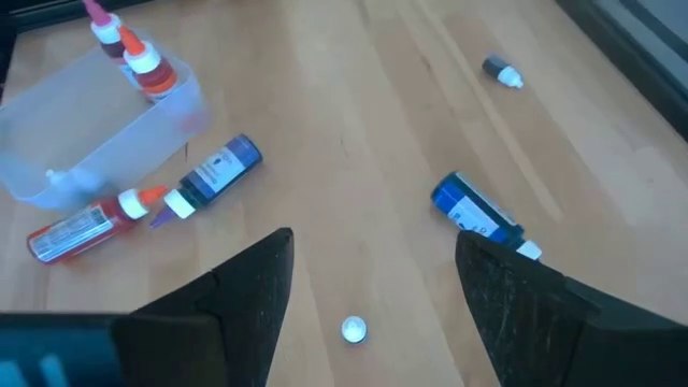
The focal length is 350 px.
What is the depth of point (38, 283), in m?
0.325
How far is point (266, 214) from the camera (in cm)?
33.7
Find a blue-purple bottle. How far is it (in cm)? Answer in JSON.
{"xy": [215, 171], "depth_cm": 32.6}
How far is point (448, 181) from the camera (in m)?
0.300
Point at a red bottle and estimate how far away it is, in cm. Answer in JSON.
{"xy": [82, 232], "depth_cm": 31.2}
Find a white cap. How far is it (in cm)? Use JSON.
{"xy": [353, 329], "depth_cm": 24.9}
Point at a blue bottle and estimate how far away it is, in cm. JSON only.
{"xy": [479, 219], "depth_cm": 28.4}
